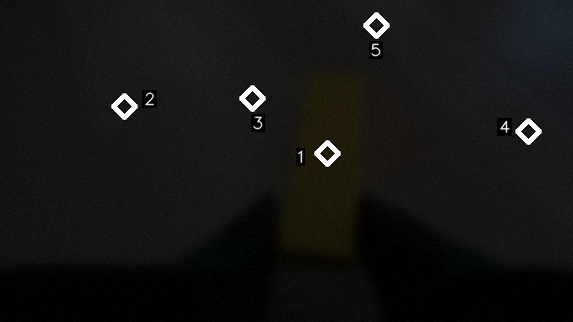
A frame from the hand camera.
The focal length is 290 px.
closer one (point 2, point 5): point 2
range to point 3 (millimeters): 139
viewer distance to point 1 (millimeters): 104
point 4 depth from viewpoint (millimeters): 128
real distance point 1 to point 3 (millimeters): 54
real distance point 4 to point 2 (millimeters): 185
